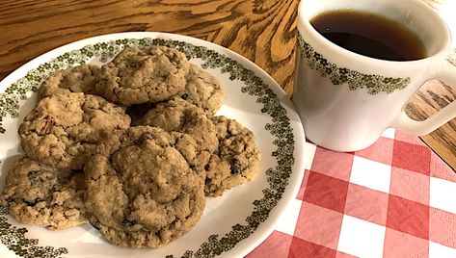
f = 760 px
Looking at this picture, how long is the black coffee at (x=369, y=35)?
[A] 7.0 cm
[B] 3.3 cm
[A] 7.0 cm
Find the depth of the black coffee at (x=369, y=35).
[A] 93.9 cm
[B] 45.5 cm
[B] 45.5 cm
